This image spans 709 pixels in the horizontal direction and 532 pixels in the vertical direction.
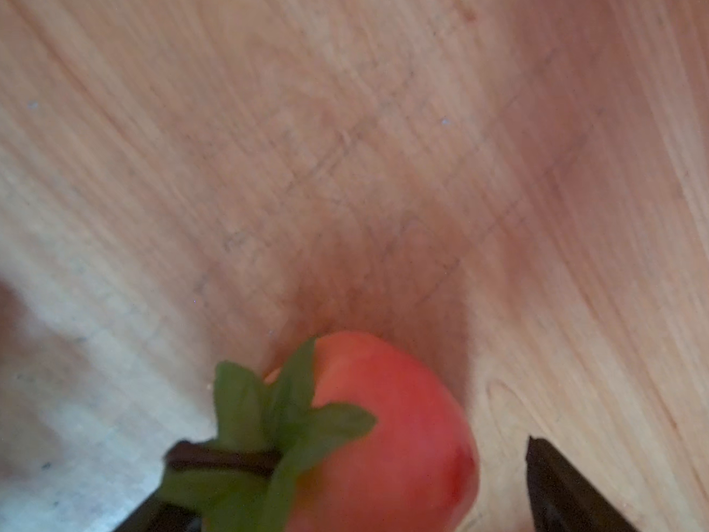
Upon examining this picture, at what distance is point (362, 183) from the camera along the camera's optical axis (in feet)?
0.354

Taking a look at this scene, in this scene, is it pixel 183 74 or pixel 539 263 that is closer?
pixel 183 74

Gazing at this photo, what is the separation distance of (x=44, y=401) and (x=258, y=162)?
80 mm

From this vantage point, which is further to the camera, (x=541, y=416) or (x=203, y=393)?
(x=541, y=416)

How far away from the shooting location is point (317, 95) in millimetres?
102

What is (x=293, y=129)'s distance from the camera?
0.102 meters

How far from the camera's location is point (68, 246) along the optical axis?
0.314 ft

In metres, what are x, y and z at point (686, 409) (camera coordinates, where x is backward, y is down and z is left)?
(-0.147, 0.057, -0.140)

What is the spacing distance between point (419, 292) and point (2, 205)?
111 millimetres

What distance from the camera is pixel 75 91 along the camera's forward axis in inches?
3.59

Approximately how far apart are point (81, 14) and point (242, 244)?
63 millimetres

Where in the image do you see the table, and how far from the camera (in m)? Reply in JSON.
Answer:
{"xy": [407, 108], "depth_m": 0.107}

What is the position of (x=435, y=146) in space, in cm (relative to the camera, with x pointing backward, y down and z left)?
(-11.0, -3.5, -2.5)

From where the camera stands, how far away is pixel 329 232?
108 mm

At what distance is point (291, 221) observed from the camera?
10.5cm

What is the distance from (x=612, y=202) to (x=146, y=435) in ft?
0.545

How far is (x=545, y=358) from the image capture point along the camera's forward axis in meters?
0.129

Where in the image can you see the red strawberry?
(386, 399)

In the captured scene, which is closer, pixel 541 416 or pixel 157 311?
pixel 157 311
